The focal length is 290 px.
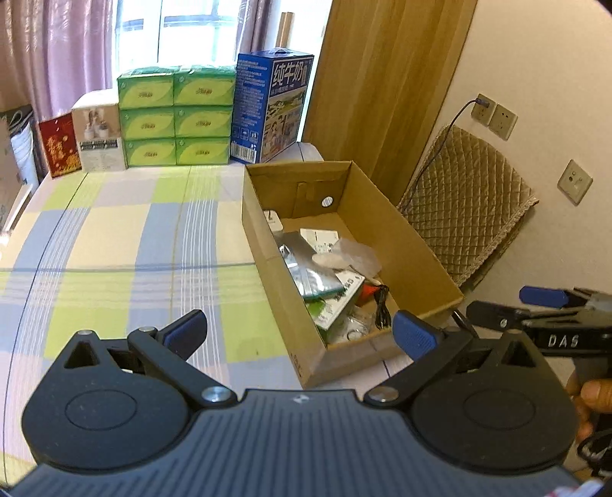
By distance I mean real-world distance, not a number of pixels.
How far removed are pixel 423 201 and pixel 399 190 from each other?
207mm

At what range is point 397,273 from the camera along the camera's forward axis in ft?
1.508

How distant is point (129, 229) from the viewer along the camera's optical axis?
0.482 metres

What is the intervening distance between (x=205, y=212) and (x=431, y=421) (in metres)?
0.561

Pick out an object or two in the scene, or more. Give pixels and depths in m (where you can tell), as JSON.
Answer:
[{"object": "open cardboard box", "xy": [406, 245], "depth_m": 0.433}, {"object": "red card", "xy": [57, 143]}, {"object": "white box", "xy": [98, 134], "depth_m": 0.513}, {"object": "blue milk carton", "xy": [272, 107], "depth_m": 0.607}, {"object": "checked tablecloth", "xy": [115, 245], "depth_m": 0.450}]

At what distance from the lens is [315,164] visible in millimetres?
508

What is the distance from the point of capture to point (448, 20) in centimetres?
61.8

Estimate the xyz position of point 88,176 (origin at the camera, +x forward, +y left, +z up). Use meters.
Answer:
(0.563, 0.537, 0.169)

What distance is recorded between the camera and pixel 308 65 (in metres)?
0.658

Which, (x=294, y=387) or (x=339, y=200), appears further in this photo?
(x=339, y=200)

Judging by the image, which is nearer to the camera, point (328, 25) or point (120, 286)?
point (120, 286)

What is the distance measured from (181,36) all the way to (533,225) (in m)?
3.260

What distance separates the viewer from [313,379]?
1.040ft

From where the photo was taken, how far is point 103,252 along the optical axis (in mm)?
432

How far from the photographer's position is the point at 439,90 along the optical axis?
82.0 centimetres

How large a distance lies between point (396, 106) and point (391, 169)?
0.859 ft

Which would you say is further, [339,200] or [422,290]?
[339,200]

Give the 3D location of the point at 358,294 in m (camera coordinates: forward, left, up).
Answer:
(0.408, -0.085, -0.075)
